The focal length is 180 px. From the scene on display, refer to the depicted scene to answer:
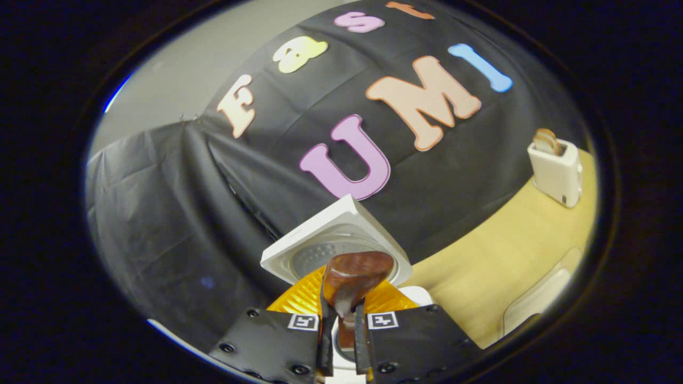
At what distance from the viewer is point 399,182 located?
1.779 feet

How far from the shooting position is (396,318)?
5.6cm

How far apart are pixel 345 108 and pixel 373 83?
14.3cm

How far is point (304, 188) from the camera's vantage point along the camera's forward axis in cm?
58.8

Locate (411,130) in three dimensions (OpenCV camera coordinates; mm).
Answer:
(221, -240, 471)

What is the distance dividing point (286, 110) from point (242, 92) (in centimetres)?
30.1

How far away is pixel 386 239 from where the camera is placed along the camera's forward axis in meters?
0.207

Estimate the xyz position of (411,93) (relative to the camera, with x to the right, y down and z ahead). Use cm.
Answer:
(22.8, -38.2, 42.0)

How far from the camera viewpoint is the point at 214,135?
0.606m

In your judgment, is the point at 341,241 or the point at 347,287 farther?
the point at 341,241

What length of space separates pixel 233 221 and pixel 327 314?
0.631m

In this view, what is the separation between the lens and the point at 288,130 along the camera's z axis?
1.764 feet

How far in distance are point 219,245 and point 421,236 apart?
788mm

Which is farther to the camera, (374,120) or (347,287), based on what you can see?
(374,120)

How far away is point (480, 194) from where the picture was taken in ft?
1.578

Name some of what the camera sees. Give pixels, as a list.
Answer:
- small white holder (556,168)

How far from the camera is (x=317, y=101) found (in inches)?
19.05

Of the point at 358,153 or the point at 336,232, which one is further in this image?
the point at 358,153
